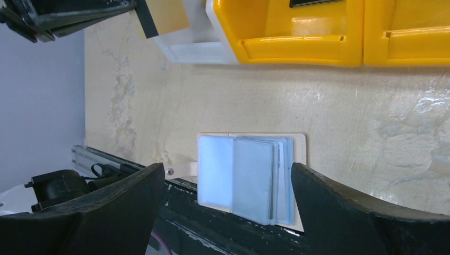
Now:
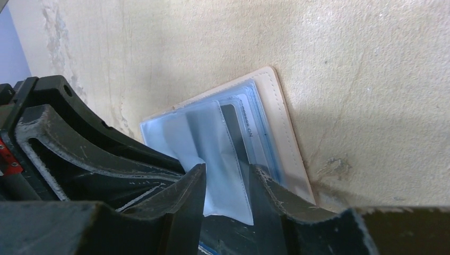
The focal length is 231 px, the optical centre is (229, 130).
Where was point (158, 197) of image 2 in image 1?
on the gripper
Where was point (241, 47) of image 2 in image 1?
[254, 108]
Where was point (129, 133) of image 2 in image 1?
[167, 161]
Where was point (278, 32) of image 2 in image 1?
[274, 102]
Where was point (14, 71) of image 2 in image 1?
[71, 115]
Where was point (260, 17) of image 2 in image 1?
[265, 95]
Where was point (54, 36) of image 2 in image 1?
[121, 93]
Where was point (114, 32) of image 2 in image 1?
[173, 94]
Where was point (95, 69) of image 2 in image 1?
[150, 116]
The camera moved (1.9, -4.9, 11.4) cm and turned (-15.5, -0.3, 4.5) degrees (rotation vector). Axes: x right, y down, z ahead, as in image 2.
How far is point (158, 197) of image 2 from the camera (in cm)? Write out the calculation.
Match in image 1: it moves with the camera, so can't triangulate
Estimated depth: about 8.6 cm
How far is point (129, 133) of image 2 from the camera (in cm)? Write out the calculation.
Match in image 1: (167, 161)
Lens distortion: small
With the camera's turn undone = (167, 161) rotated by (15.5, 0.3, -4.5) degrees = (169, 103)
Disparity in x = 169 - 129 = 40 px
Pixels from centre = 169 - 229 = -60 px
Depth = (focal length * move right - pixels from centre * move ahead) / disparity = (231 * 1.9 - (-60) * 11.4) / 40 = (438.9 - (-684)) / 40 = 1122.9 / 40 = 28.1 cm
